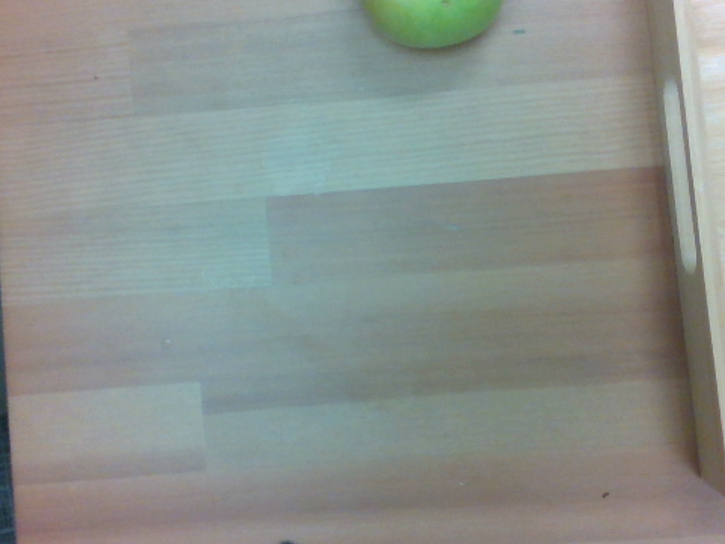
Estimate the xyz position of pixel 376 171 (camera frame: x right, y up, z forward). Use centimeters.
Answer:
(0.6, 4.6, 41.7)

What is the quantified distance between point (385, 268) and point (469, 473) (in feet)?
0.325

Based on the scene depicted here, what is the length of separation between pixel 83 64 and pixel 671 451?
0.319m

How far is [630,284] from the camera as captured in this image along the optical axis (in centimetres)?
41.5

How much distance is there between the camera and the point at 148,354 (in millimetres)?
419

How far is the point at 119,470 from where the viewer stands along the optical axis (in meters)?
0.418

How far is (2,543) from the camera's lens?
3.336ft

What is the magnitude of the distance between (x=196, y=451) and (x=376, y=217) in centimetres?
13.4

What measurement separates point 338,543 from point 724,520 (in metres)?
0.170

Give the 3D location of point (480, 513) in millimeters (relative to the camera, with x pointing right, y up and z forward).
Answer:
(52, -107, 415)

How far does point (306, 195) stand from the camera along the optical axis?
41.8cm

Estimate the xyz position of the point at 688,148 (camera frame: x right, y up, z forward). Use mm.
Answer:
(131, 50, 371)

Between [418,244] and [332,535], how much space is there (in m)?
0.136

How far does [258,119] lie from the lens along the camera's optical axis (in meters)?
0.418

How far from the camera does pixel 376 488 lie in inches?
16.38

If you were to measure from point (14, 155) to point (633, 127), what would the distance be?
0.284m

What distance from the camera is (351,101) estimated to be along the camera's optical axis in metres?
0.418

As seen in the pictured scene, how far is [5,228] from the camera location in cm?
42.1
